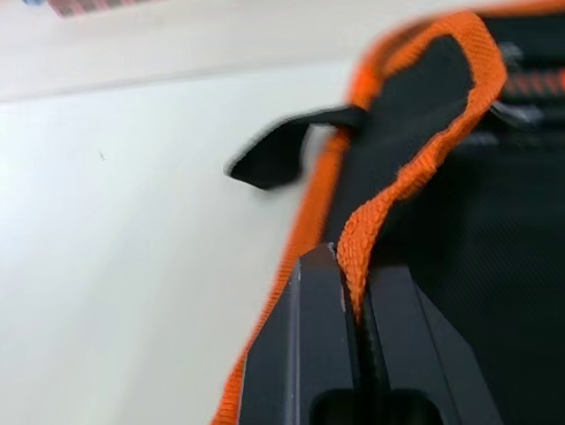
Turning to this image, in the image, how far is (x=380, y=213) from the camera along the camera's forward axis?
90mm

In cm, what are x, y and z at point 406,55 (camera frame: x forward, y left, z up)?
(17.4, -4.8, 6.1)

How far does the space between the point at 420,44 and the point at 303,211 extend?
81 millimetres

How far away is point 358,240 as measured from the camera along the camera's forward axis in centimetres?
8.6

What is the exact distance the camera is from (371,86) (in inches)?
6.98

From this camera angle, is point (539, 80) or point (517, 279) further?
point (539, 80)

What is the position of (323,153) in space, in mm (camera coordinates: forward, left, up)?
(167, -15, 21)

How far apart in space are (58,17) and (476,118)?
1.256 ft

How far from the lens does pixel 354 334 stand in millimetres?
68

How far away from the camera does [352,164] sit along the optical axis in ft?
0.493

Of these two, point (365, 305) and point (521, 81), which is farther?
point (521, 81)

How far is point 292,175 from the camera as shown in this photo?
0.571ft

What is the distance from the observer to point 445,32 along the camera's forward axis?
6.45 inches

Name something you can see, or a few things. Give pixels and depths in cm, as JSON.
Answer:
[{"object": "short black strap", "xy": [274, 151], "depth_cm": 17.0}]

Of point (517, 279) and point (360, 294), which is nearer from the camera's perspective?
point (360, 294)

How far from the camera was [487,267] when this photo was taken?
112 mm

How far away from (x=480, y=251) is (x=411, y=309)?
0.185ft

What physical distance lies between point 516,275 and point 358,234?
0.163ft
